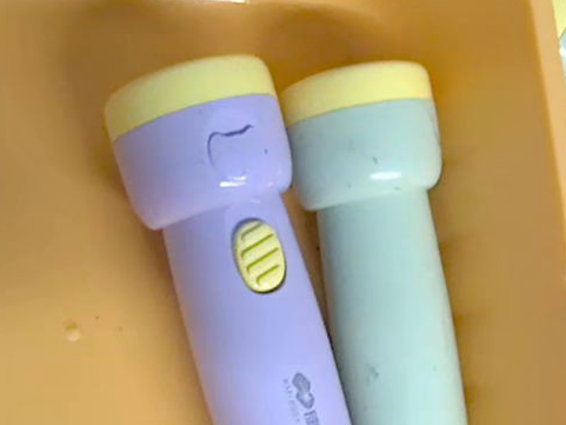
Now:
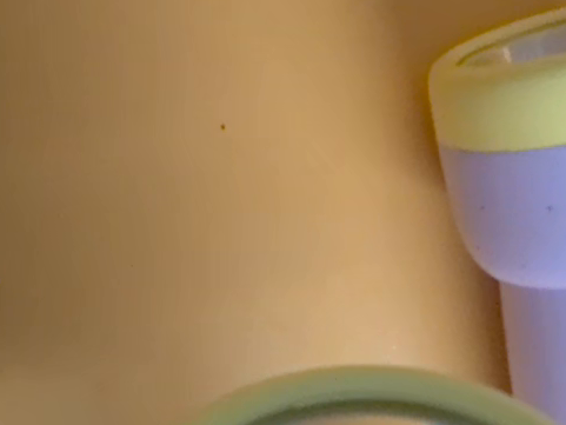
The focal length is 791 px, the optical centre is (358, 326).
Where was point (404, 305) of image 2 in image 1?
[123, 294]
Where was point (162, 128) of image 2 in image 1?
out of view
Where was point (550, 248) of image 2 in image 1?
[165, 193]
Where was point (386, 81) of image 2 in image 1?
[90, 134]
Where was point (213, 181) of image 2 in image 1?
out of view
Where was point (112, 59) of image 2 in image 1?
out of view
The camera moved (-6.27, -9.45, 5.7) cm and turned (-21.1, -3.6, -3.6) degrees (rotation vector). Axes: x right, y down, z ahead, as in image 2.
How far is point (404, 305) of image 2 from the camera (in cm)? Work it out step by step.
Match in image 1: (123, 294)
Lens distortion: small
Corrected for the turn = (123, 294) rotated by (21.1, 3.6, 3.6) degrees = (170, -28)
Parallax in y = -28 - 305 = -333 px
Pixels from centre = -28 - 326 = -354 px
Depth = (focal length * move down - pixels from centre * move ahead) / parallax = (791 * (-9.45) - (-354) * 5.7) / (-333) = (-7474.95 - (-2017.8)) / (-333) = -5457.15 / (-333) = 16.4 cm
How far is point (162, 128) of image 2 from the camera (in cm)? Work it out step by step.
Match in image 1: out of view, so can't triangulate
Depth: about 12.9 cm
